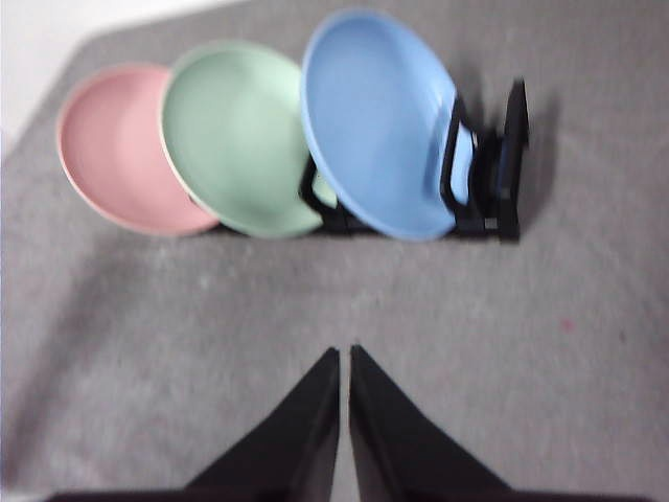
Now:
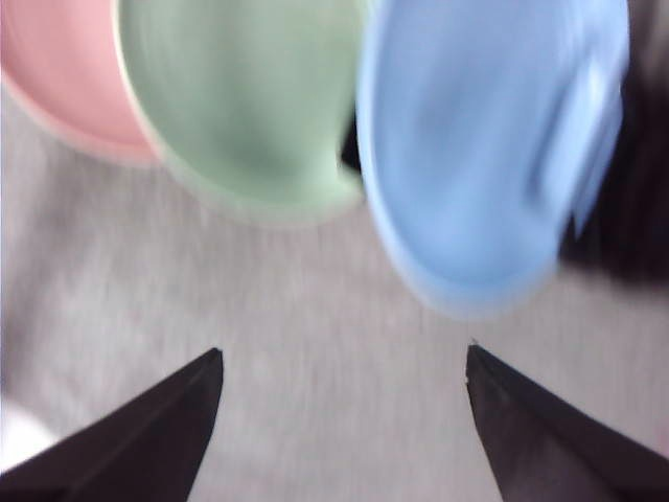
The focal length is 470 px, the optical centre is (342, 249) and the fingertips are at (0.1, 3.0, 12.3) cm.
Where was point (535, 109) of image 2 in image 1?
[420, 148]
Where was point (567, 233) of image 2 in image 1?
[459, 209]
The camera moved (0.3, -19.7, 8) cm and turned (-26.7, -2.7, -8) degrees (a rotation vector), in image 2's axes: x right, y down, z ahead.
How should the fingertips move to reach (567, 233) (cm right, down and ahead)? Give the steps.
In image 1: (459, 209)
Lens distortion: small
Corrected for the turn = (459, 209) rotated by (26.7, 2.7, 8) degrees = (526, -18)
Parallax in y = -18 - 233 = -251 px
Pixels from centre = -18 - 249 = -267 px
Depth = (focal length * move down - pixels from centre * move ahead) / parallax = (470 * (-19.7) - (-267) * 8) / (-251) = (-9259 - (-2136)) / (-251) = -7123 / (-251) = 28.4 cm
Right of the camera ≈ 13.4 cm
Down from the camera ≈ -0.9 cm
Offset = (right, down, depth) - fingertips = (13.4, -0.9, 28.4) - (0.1, 3.0, 12.3) = (13.3, -3.9, 16.1) cm
Would the fingertips close on that exact spot? no
